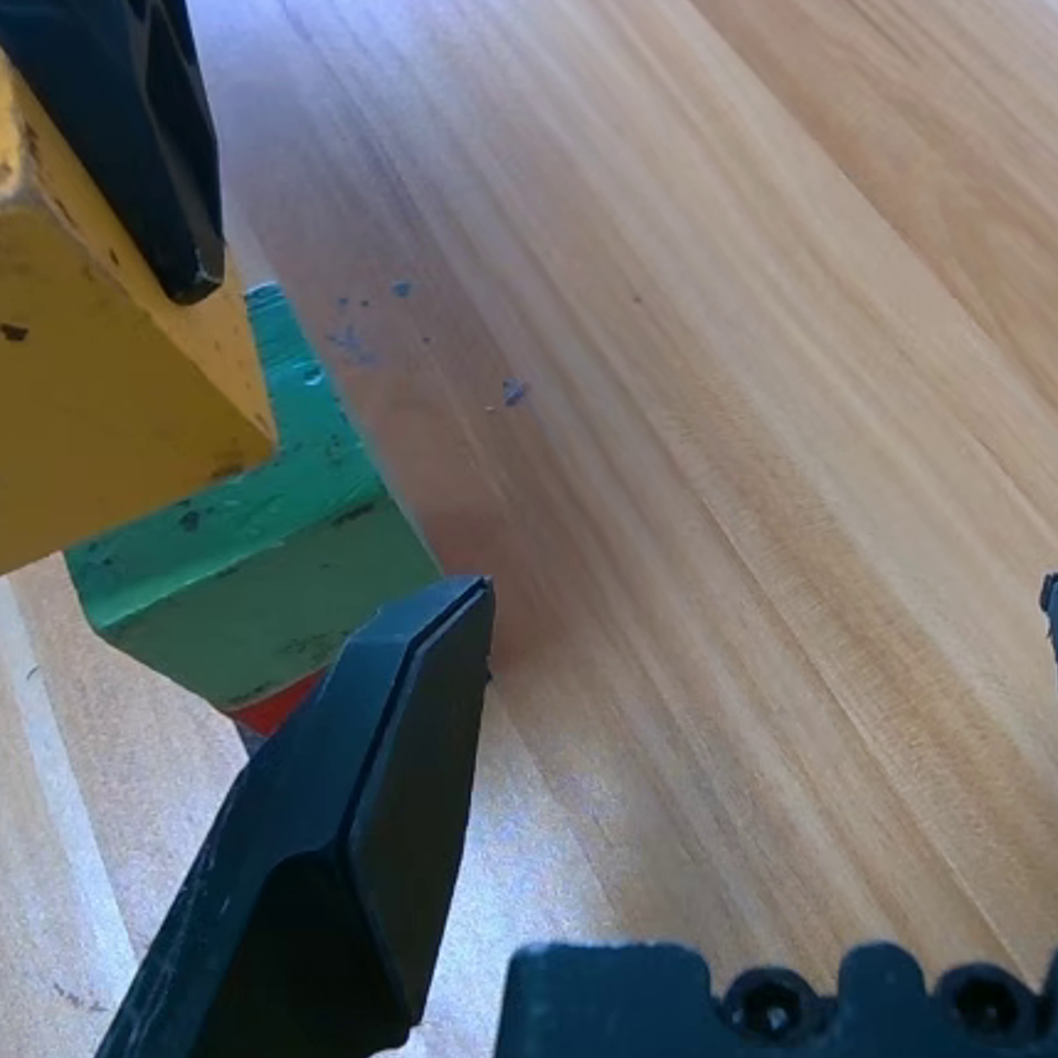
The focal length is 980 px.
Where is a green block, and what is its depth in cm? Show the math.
Position in the image: (240, 585)
Endpoints: (79, 598), (359, 438)
Size in the image = √((359 - 79)² + (598 - 438)²) = 322 px
True size ≈ 3.9 cm
Distance from the camera = focal length × true size / size in the image = 980 × 3.9 / 322 = 11.9 cm
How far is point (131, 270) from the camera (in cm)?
8.4
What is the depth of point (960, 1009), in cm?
6.2
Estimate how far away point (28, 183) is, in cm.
7.2
